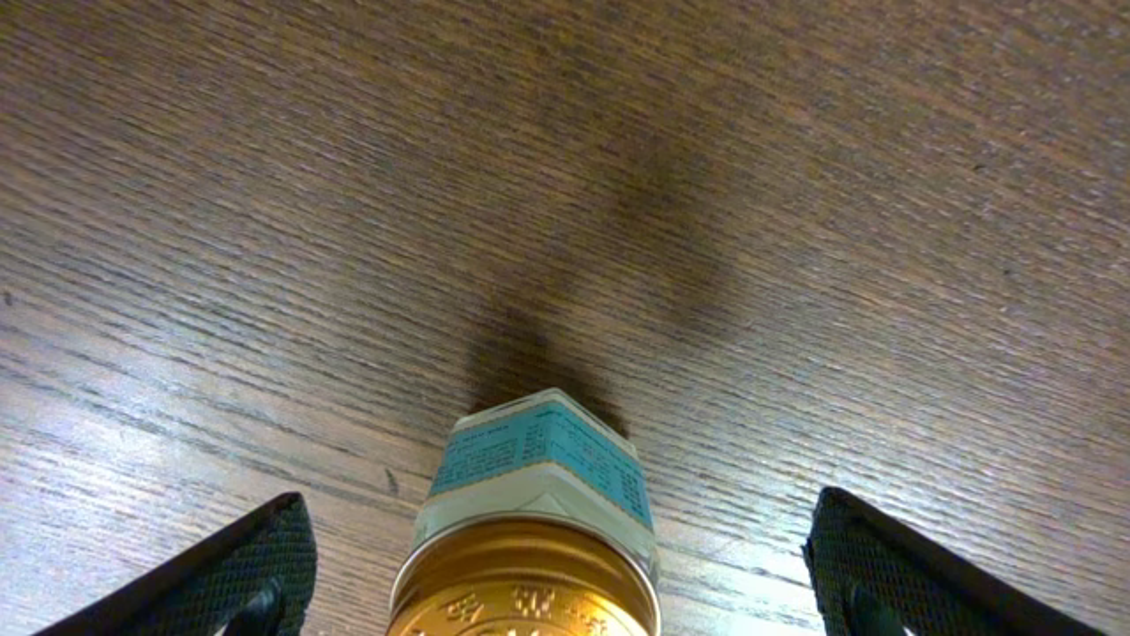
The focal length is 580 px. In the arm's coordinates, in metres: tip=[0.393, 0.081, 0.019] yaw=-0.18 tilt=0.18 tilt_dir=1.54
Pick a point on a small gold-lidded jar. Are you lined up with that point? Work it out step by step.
Small gold-lidded jar: at (528, 575)
Where the gripper would land: (561, 521)
Offset right in the image ~ -0.004 m
Offset up in the image ~ 0.006 m (measured in the arm's xy plane; from this camera angle, the point appears below the landing spot)
Image right, in the arm's axes = (cos(yaw), sin(yaw)) = (cos(-0.18), sin(-0.18)) = (0.984, -0.179)
Image up, in the arm's axes = (-sin(yaw), cos(yaw)) = (0.179, 0.984)
Move = offset right * image right + offset up * image up = -0.004 * (0.984, -0.179) + 0.006 * (0.179, 0.984) = (-0.003, 0.007) m
Goal = tip + move = (0.393, 0.081) + (-0.003, 0.007) = (0.390, 0.088) m
Length of the move = sqrt((-0.003)**2 + 0.007**2) = 0.008 m
Lined up (within 0.02 m)? 0.008 < 0.02, so yes
